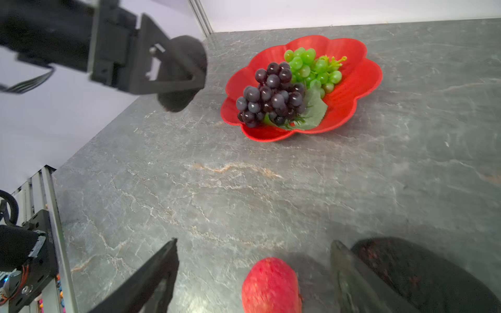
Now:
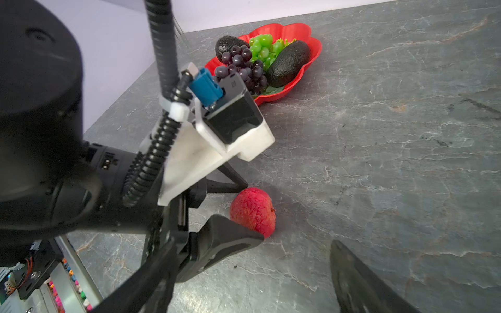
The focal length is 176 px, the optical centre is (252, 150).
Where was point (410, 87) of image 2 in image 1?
out of view
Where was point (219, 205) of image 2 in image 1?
[229, 261]
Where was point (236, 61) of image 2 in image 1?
[271, 82]
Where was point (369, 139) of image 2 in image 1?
[445, 218]
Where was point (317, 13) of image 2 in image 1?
[369, 26]
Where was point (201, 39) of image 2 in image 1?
[231, 42]
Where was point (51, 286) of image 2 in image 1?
[40, 305]
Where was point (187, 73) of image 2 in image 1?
moved
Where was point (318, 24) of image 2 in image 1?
[371, 40]
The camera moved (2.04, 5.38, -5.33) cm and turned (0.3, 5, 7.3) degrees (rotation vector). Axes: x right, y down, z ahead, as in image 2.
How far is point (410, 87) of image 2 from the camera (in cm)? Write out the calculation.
Match in image 1: out of view, so can't triangulate
Depth ≈ 26.2 cm
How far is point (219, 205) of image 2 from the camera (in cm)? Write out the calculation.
Match in image 1: (229, 261)
Lens distortion: small, but non-square pixels can throw off triangulation
Depth ≈ 26.3 cm
